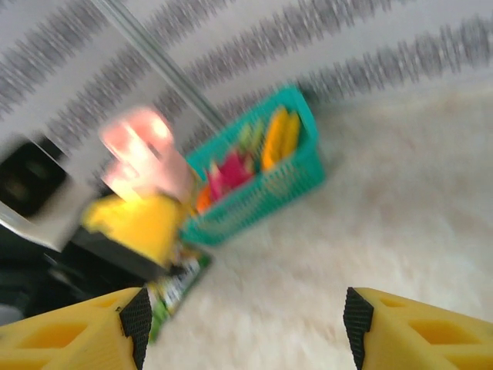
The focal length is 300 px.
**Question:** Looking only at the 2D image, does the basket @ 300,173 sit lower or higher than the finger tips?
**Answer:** higher

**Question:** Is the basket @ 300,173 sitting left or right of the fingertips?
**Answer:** right

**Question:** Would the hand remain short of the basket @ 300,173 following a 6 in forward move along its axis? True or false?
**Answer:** true

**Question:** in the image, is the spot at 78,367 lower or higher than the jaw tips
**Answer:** lower

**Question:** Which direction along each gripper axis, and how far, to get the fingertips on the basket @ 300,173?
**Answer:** right by 3.6 in, down by 4.9 in, forward by 15.7 in

